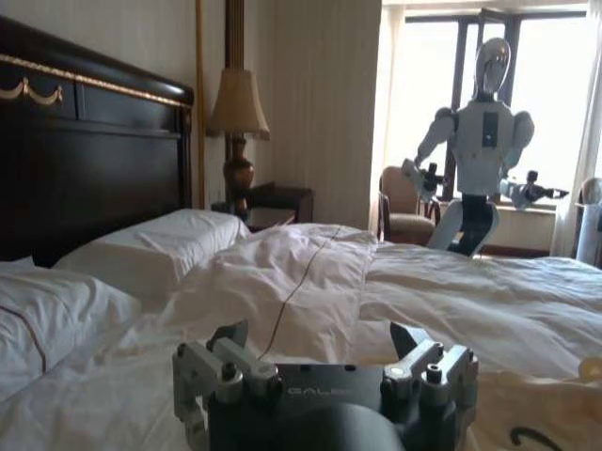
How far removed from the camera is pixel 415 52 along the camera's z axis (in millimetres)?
4180

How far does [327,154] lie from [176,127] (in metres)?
1.96

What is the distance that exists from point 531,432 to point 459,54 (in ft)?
14.50

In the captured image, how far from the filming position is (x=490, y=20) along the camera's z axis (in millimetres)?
3930

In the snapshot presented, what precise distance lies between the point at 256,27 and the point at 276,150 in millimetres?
983

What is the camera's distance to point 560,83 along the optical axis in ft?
12.71

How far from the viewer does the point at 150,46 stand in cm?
153.0

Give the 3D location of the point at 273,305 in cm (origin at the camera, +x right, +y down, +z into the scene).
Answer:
(-7.8, 13.9, 73.6)

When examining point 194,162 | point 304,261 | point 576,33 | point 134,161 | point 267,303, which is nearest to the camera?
point 267,303

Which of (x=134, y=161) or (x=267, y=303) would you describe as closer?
(x=267, y=303)

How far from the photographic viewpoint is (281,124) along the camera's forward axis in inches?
136.40

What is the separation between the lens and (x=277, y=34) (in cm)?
338.8

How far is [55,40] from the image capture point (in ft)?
3.35

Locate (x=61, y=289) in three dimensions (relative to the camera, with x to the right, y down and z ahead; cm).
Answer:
(-64.0, 12.1, 79.5)

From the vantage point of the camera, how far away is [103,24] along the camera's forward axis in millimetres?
1268

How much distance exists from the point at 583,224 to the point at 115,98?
386.1cm

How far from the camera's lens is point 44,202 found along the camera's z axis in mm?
1038

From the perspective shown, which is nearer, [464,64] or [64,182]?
[64,182]

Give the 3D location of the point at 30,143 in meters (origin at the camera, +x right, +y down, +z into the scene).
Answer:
(-0.892, -0.208, 0.984)

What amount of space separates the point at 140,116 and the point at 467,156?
1.69 m

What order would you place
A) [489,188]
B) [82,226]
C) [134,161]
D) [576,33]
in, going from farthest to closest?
1. [576,33]
2. [489,188]
3. [134,161]
4. [82,226]

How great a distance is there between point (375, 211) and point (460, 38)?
2.21 m

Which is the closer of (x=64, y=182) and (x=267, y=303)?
(x=267, y=303)
